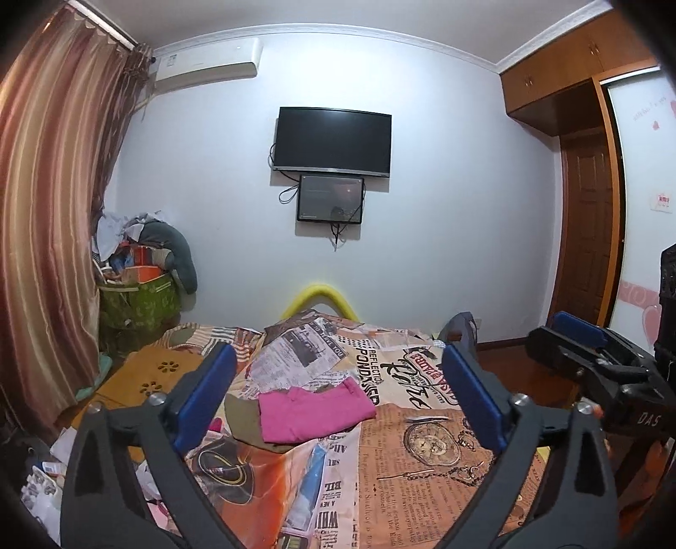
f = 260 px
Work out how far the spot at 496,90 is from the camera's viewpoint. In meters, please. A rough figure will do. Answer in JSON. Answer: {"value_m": 1.5}
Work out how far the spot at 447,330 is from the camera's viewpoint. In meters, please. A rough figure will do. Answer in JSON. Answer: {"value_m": 1.7}
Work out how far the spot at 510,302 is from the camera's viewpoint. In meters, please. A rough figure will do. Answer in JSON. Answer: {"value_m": 1.9}
